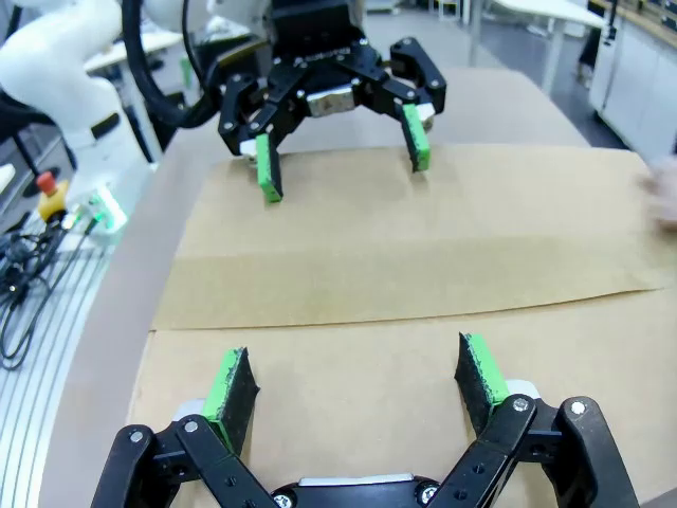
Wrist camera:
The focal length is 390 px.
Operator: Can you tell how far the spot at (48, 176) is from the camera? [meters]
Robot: Approximately 0.689 m.
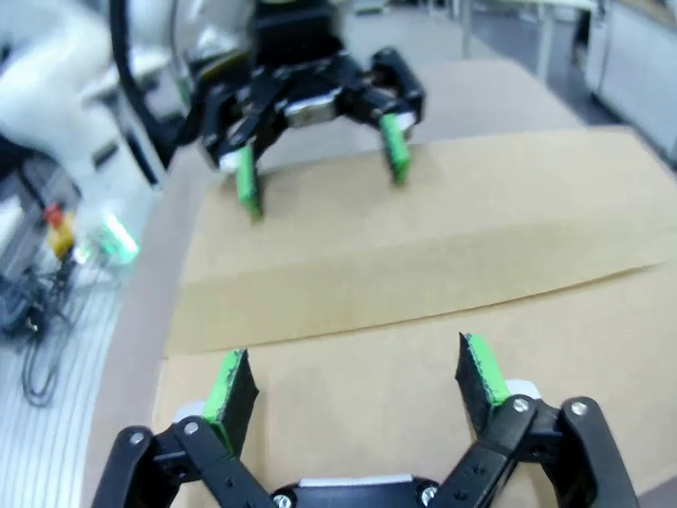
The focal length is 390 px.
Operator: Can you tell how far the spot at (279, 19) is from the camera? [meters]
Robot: Approximately 0.232 m.
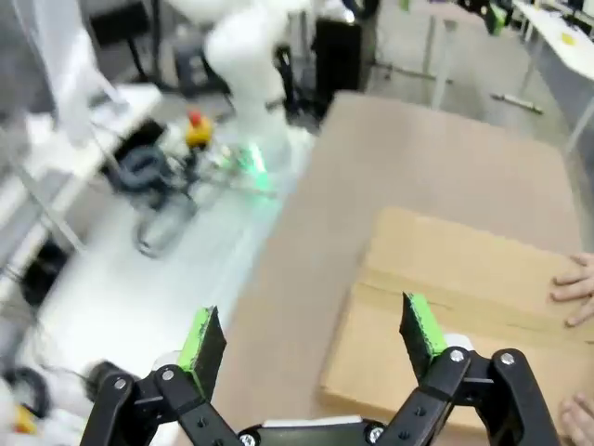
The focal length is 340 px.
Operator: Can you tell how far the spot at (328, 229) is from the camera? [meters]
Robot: Approximately 0.582 m.
